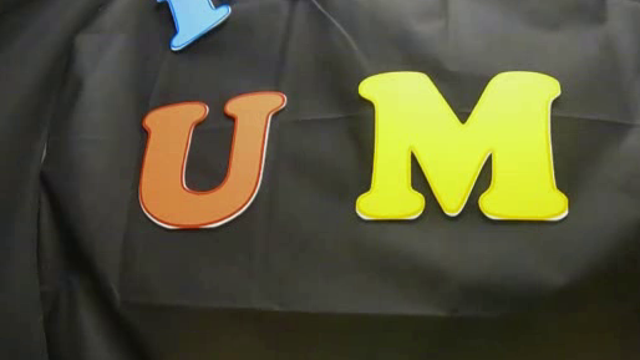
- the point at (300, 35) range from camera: 744 mm
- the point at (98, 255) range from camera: 705 mm
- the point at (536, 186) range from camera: 557 mm
